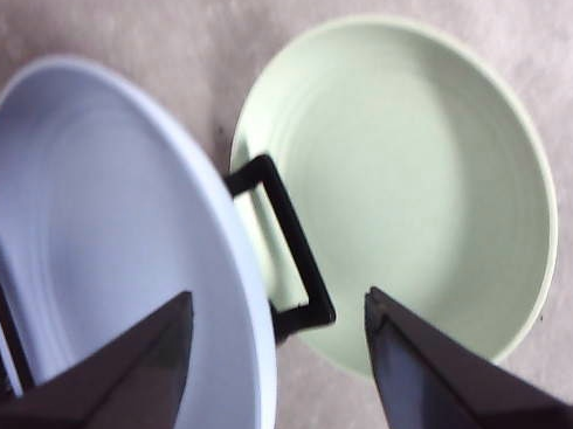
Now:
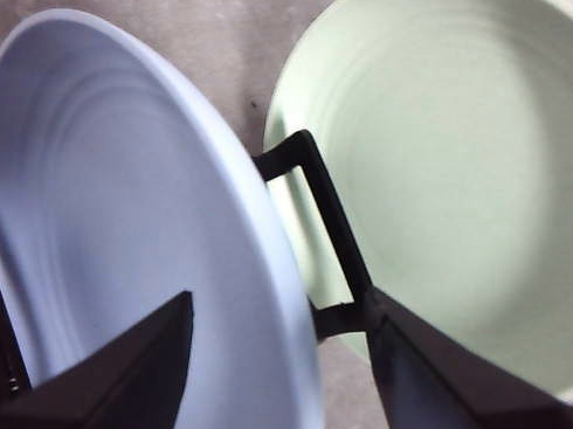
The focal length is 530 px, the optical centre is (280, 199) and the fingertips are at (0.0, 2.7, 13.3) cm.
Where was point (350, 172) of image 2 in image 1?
[305, 189]
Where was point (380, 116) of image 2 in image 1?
[330, 141]
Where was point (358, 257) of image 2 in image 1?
[312, 263]
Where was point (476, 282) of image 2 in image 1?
[410, 280]
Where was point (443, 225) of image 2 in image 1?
[383, 233]
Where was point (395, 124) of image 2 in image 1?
[342, 148]
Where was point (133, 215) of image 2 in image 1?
[120, 226]
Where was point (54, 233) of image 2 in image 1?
[46, 246]
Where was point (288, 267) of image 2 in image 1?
[255, 273]
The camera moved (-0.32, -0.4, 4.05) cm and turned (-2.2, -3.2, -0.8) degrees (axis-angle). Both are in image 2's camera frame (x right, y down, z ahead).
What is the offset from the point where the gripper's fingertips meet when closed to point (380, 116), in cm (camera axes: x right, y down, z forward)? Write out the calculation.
Same point in image 1: (330, 141)
Lens distortion: small
Corrected for the turn = (330, 141) rotated by (2.2, 3.2, 0.8) degrees = (361, 121)
Parallax in x = 361 - 380 = -19 px
Pixels from centre = 361 - 280 = 81 px
Depth = (focal length · move right - pixels from centre · move ahead) / parallax = (530 · (-0.32) - 81 · 4.05) / (-19) = (-169.6 - 328.05) / (-19) = -497.65 / (-19) = 26.2 cm
Right of the camera = (x - centre x) · depth / focal length = (380 - 280) · 26.2 / 530 = 4.9 cm
Down from the camera = (y - centre y) · depth / focal length = (116 - 199) · 26.2 / 530 = -4.1 cm
From the fingertips = (right, down, depth) - fingertips = (4.9, -4.1, 26.2) - (0.0, 2.7, 13.3) = (4.9, -6.8, 12.9) cm
Between the fingers? no
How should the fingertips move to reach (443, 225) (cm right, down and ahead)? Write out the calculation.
Same point in image 1: (383, 233)
Lens distortion: small
Corrected for the turn = (383, 233) rotated by (2.2, 3.2, 0.8) degrees = (414, 215)
Parallax in x = 414 - 443 = -29 px
Pixels from centre = 414 - 280 = 134 px
Depth = (focal length · move right - pixels from centre · move ahead) / parallax = (530 · (-0.32) - 134 · 4.05) / (-29) = (-169.6 - 542.7) / (-29) = -712.3 / (-29) = 24.6 cm
Right of the camera = (x - centre x) · depth / focal length = (443 - 280) · 24.6 / 530 = 7.6 cm
Down from the camera = (y - centre y) · depth / focal length = (225 - 199) · 24.6 / 530 = 1.2 cm
From the fingertips = (right, down, depth) - fingertips = (7.6, 1.2, 24.6) - (0.0, 2.7, 13.3) = (7.6, -1.5, 11.3) cm
Between the fingers? no
